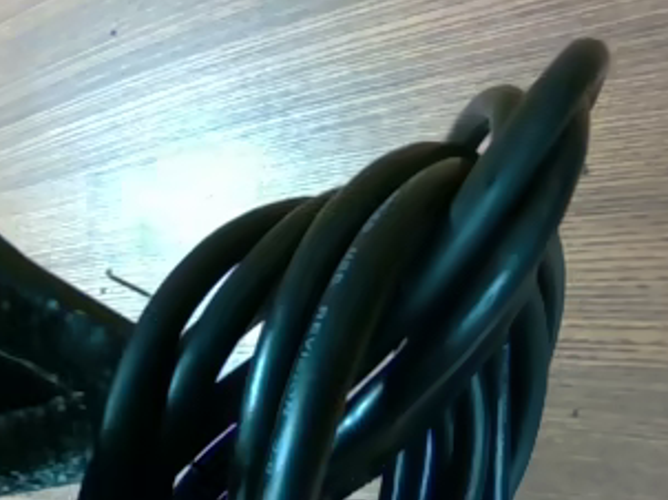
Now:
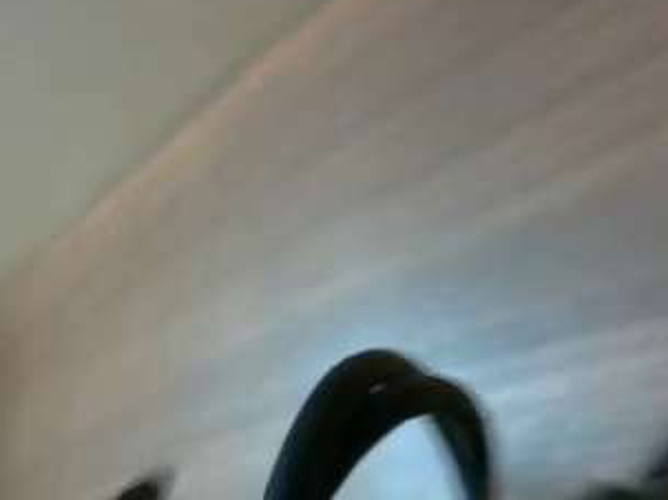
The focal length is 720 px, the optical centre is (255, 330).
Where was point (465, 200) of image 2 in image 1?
out of view
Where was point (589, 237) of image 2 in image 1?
out of view
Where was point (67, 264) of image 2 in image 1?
out of view
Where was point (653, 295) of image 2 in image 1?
out of view
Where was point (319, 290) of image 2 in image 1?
out of view
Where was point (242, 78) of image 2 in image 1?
out of view
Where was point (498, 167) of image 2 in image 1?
out of view
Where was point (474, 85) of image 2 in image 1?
out of view
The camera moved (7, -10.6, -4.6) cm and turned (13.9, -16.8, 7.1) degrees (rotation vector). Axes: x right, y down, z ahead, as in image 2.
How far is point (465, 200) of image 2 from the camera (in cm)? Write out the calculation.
Same point in image 1: out of view, so can't triangulate
Estimated depth ≈ 31.8 cm
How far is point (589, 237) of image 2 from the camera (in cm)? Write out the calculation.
Same point in image 1: out of view, so can't triangulate
Estimated depth ≈ 27.0 cm
